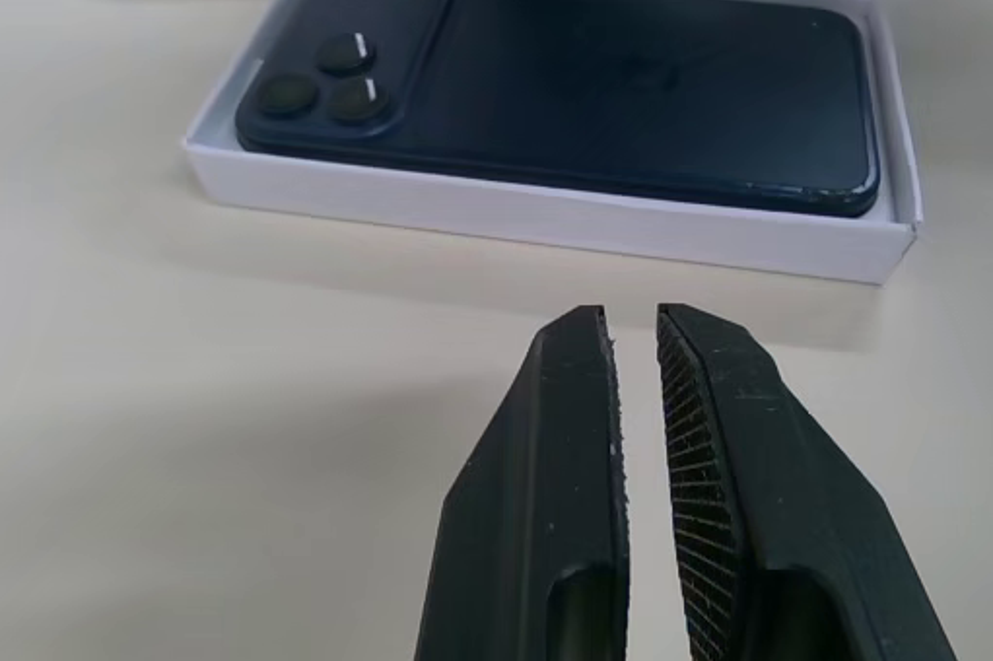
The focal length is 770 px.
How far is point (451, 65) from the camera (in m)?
0.208
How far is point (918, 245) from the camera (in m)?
0.193
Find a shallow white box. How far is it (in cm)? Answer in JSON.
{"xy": [523, 210], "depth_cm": 18.6}
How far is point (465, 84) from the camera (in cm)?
20.3
